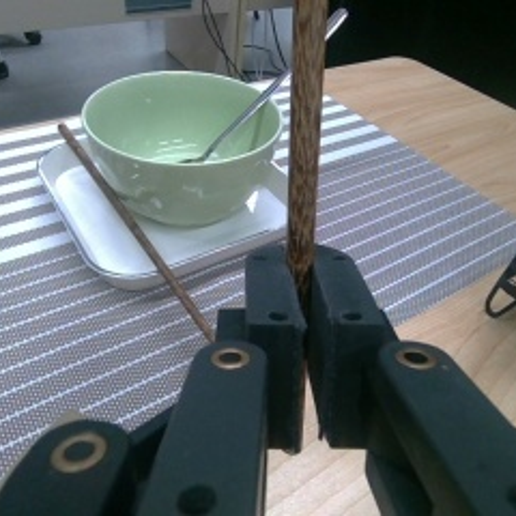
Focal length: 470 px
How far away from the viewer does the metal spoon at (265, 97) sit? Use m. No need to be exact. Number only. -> 0.31
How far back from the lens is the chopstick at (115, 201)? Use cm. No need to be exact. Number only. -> 29
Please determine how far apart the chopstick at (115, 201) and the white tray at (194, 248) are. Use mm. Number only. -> 56
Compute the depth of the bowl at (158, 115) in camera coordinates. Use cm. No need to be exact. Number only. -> 33
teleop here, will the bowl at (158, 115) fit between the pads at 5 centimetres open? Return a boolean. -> False
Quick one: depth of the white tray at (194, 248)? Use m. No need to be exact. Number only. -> 0.29
